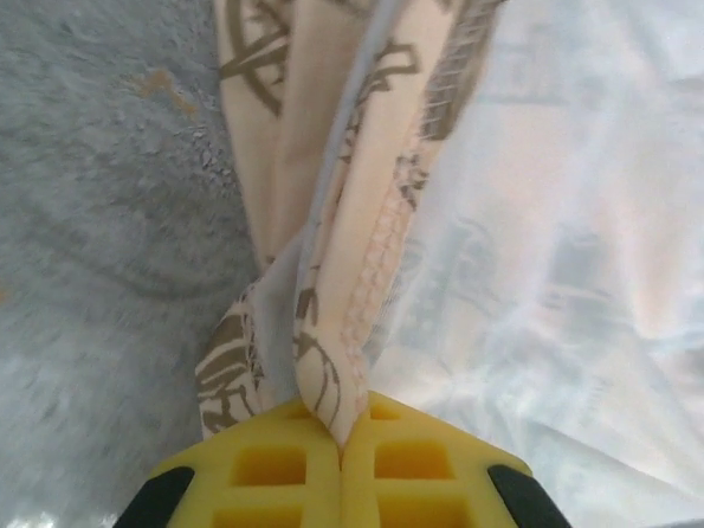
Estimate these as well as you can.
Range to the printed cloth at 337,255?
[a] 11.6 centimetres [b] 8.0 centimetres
[b] 8.0 centimetres
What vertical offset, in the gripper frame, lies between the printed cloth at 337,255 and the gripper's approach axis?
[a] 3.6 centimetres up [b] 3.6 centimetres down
[a] 3.6 centimetres up
